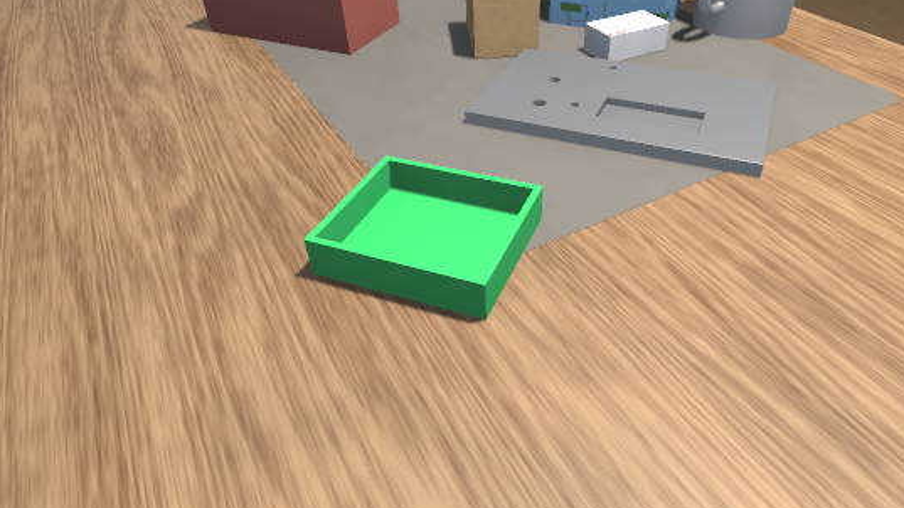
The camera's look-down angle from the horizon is 39 deg.
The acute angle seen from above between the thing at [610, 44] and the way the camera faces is 67 deg.
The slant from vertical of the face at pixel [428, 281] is 0 deg.
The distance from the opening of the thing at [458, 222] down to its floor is 0.018 metres.
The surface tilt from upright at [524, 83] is 90 deg.
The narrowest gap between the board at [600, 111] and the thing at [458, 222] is 0.091 metres.
